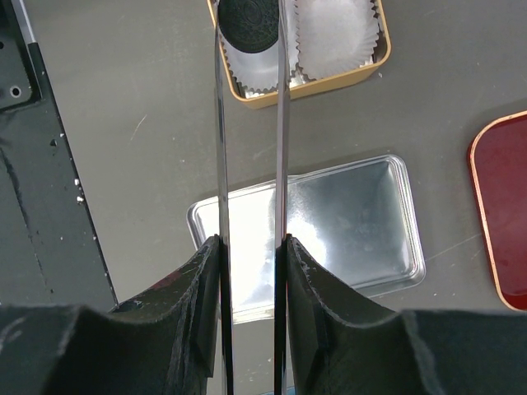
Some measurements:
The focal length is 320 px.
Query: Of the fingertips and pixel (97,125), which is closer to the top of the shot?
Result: Pixel (97,125).
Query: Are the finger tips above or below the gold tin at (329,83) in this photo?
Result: Below.
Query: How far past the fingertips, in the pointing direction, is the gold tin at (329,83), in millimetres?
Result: About 141 millimetres.
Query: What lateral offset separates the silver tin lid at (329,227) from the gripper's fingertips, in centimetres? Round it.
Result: 6 centimetres to the right.
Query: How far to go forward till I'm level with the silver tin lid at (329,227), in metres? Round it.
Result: About 0.09 metres.
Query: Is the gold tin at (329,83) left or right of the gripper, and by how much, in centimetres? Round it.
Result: 5 centimetres to the right.
